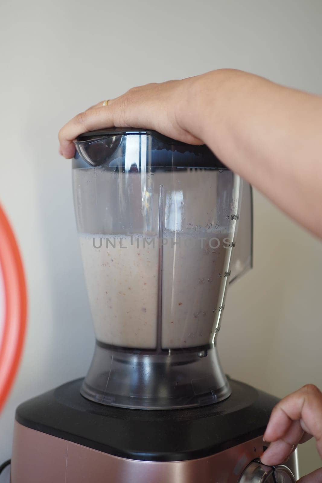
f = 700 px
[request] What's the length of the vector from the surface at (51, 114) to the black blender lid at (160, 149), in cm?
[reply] 19.4
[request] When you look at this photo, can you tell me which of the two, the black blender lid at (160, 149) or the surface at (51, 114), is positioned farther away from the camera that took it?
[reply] surface at (51, 114)
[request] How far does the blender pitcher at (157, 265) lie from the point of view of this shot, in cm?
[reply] 62.2
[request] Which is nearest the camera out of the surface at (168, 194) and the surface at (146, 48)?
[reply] surface at (168, 194)
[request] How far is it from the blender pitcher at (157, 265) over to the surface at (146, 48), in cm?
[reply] 32.2
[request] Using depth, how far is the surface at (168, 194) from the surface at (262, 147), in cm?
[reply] 16.3
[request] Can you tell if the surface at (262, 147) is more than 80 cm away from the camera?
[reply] no
